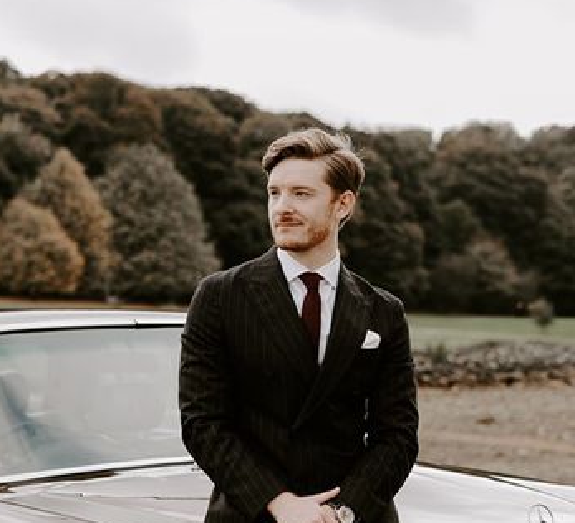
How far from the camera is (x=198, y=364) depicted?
12.2 feet

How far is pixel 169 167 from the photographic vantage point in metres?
76.3

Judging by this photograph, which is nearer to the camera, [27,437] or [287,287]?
[287,287]

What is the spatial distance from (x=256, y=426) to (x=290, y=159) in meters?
0.72

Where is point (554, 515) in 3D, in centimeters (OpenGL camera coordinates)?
(87, -83, -460)

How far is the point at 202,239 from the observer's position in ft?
250

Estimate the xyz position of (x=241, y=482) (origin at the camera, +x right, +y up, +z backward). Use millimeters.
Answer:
(-121, -574, -3600)

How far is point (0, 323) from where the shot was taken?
17.8ft

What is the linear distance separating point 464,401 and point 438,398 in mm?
1316

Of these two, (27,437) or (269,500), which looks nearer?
(269,500)

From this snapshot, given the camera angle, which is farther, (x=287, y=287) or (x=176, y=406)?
(x=176, y=406)

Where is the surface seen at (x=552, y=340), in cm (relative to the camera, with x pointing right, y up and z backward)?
(1194, -357, -6389)

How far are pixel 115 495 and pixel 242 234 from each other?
2965 inches

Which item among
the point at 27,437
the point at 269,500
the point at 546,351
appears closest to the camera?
the point at 269,500

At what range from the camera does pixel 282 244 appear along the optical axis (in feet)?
12.4

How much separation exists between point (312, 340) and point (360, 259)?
249 ft

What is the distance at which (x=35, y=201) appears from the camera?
69617 millimetres

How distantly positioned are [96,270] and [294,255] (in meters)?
71.1

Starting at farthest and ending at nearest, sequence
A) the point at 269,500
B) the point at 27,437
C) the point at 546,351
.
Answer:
the point at 546,351 → the point at 27,437 → the point at 269,500

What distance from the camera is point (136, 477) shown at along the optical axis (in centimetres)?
489

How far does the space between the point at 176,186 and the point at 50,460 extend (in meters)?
70.7

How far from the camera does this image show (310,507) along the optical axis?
11.7ft

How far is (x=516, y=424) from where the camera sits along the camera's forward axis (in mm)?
31416
